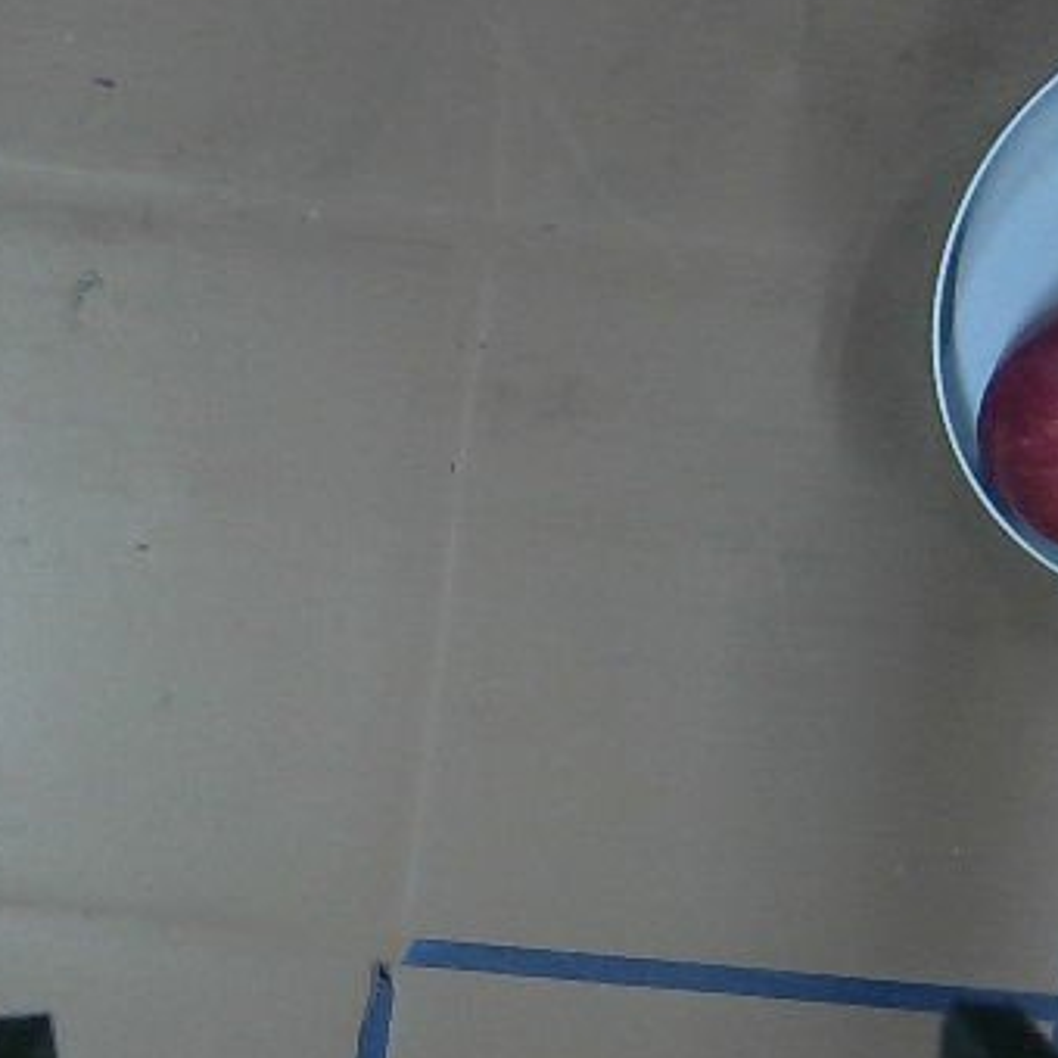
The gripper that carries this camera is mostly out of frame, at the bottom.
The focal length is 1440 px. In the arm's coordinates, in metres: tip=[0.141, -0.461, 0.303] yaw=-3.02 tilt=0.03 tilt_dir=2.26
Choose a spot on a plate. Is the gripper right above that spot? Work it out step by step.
Plate: at (1050, 228)
Where the gripper would land: (409, 591)
Gap right in the image: about 0.199 m
Gap up in the image: about 0.112 m
Image right, in the arm's axes = (cos(yaw), sin(yaw)) = (cos(-3.02), sin(-3.02)) = (-0.993, -0.121)
Image up, in the arm's axes = (-sin(yaw), cos(yaw)) = (0.121, -0.993)
Move = gap right * image right + gap up * image up = 0.199 * (-0.993, -0.121) + 0.112 * (0.121, -0.993) = (-0.184, -0.135) m
Target = tip + move = (0.141, -0.461) + (-0.184, -0.135) = (-0.043, -0.596) m
Length of the move = sqrt((-0.184)^2 + (-0.135)^2) = 0.228 m
Lined up (within 0.02 m)? 0.228 >= 0.02, so no
